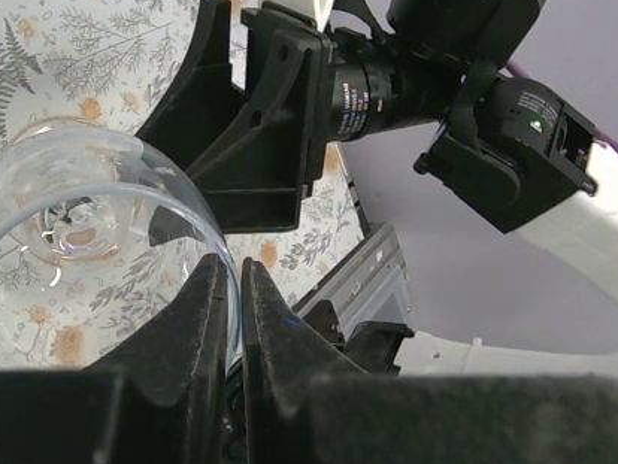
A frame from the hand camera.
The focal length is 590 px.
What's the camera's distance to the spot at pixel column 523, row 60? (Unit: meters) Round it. about 0.67 m
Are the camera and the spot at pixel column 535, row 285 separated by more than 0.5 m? yep
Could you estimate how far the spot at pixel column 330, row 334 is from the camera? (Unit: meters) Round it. about 0.72 m
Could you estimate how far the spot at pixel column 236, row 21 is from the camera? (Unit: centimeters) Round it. about 63 cm
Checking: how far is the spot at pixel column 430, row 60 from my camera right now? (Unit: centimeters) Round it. about 33 cm
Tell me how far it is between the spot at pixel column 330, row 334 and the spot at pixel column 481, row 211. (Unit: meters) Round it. about 0.40 m
